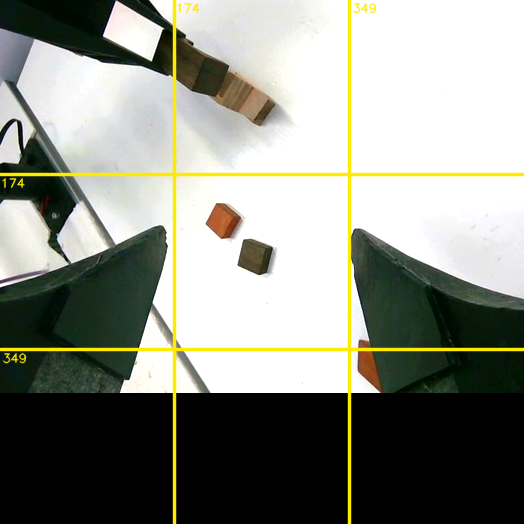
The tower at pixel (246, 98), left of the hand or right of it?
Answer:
Looks like left.
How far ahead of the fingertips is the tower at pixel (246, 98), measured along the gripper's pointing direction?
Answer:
18.8 cm from the fingertips.
